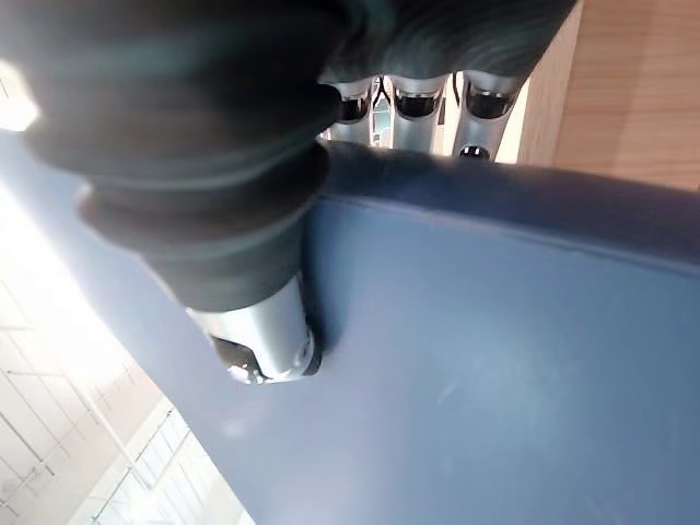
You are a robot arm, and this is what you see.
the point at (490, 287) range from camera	0.069 meters
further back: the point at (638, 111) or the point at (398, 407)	The point at (638, 111)
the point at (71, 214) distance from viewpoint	0.129 meters
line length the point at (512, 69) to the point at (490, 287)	0.055 meters
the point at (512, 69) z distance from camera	0.084 meters
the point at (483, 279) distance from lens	0.069 meters
